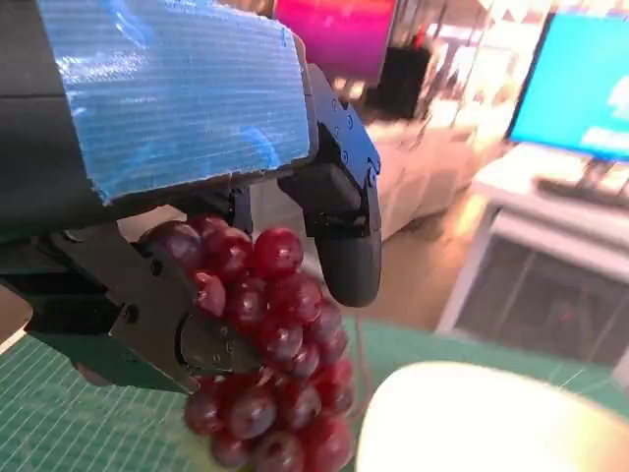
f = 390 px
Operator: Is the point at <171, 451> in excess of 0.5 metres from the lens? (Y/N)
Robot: N.
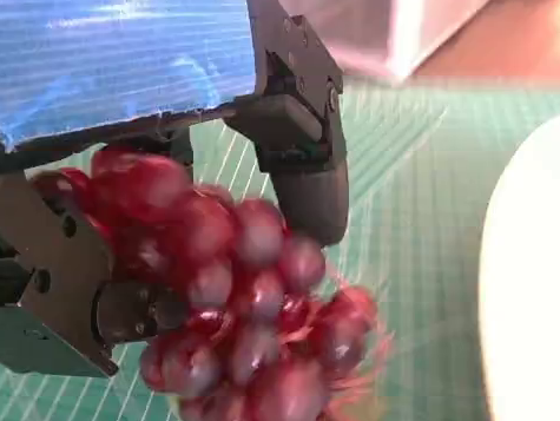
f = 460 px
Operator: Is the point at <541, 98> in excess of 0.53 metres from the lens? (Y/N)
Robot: N.
